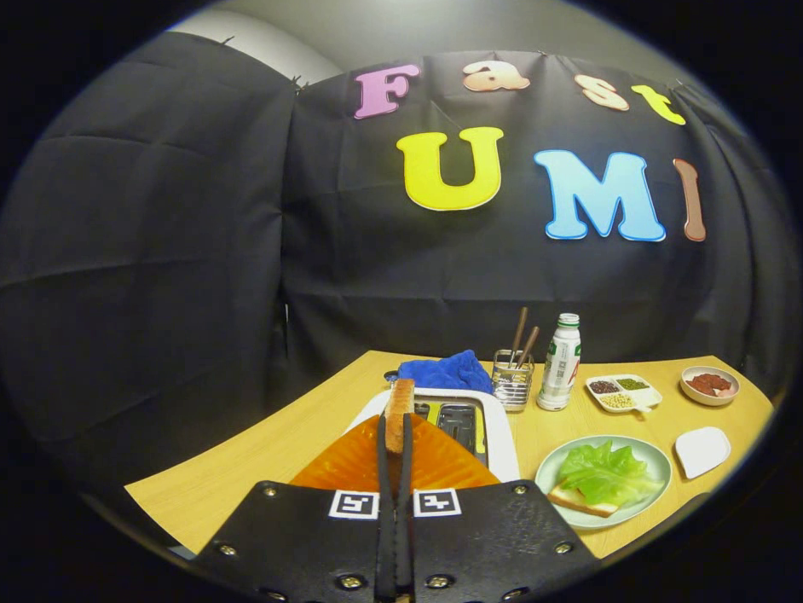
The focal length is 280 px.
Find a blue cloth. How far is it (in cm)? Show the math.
Pixel: (447, 372)
Edges: (400, 364), (487, 372)
Size in pixels = sqrt((487 - 400)^2 + (372 - 364)^2) = 87 px
Actual size ≈ 16.8 cm
Distance from the camera = focal length * actual size / size in pixels = 280 * 16.8 / 87 = 54.1 cm
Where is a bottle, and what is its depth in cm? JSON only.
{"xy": [560, 362], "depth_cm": 41.0}
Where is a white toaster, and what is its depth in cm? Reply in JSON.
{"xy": [500, 440], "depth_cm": 16.1}
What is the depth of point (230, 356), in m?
0.733
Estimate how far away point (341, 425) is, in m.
0.438
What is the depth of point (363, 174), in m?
0.766
